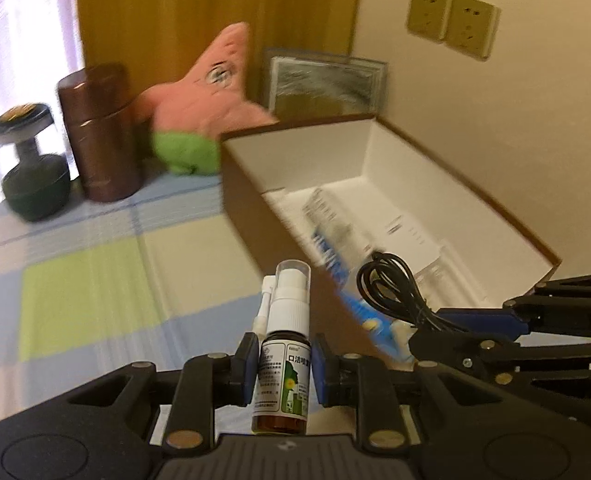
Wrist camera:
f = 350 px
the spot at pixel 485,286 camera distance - 38.6 cm.
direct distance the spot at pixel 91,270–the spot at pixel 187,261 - 12.4 cm.
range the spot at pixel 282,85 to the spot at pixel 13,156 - 45.7 cm.
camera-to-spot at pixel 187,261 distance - 39.9 cm.
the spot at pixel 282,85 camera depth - 56.8 cm.
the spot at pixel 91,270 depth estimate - 36.9 cm.
